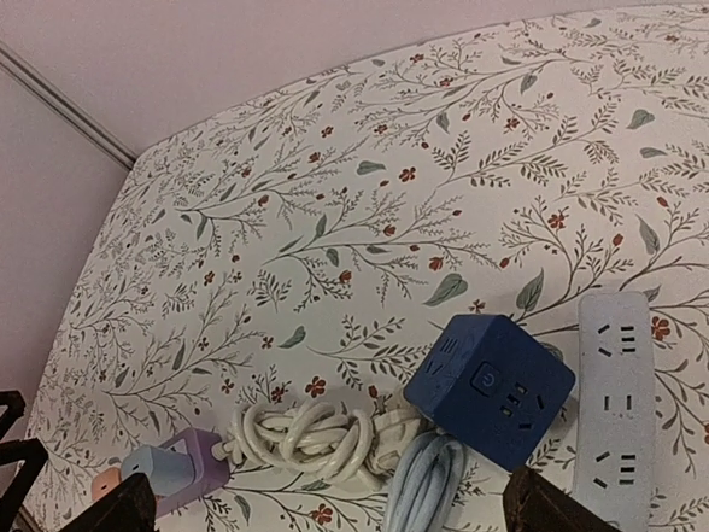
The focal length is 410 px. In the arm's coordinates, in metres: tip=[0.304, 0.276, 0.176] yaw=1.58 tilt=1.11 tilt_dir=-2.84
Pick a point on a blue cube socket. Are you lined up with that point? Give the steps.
Blue cube socket: pixel (487, 383)
Spot straight below the gripper: (469, 507)
Error right in the image ≈ 0.032 m
Error up in the image ≈ 0.051 m
Image right, in the arm's axes = (cos(yaw), sin(yaw)) = (cos(1.58), sin(1.58)) = (-0.009, 1.000)
Image up, in the arm's axes = (-sin(yaw), cos(yaw)) = (-1.000, -0.009)
Move = error right · image right + error up · image up = 0.032 · (-0.009, 1.000) + 0.051 · (-1.000, -0.009) = (-0.051, 0.032) m
Target = tip + move = (0.304, 0.276) + (-0.051, 0.032) = (0.253, 0.308) m
Length of the move = √((-0.051)² + 0.032²) = 0.060 m
Lined up (within 0.02 m)? 0.060 ≥ 0.02, so no
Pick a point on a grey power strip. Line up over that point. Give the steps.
Grey power strip: pixel (616, 421)
Spot straight below the gripper: (469, 507)
Error right in the image ≈ 0.092 m
Error up in the image ≈ 0.025 m
Image right, in the arm's axes = (cos(yaw), sin(yaw)) = (cos(1.58), sin(1.58)) = (-0.009, 1.000)
Image up, in the arm's axes = (-sin(yaw), cos(yaw)) = (-1.000, -0.009)
Move = error right · image right + error up · image up = 0.092 · (-0.009, 1.000) + 0.025 · (-1.000, -0.009) = (-0.026, 0.092) m
Target = tip + move = (0.304, 0.276) + (-0.026, 0.092) = (0.278, 0.368) m
Length of the move = √((-0.026)² + 0.092²) = 0.096 m
Lined up already (within 0.02 m)? 0.096 ≥ 0.02, so no
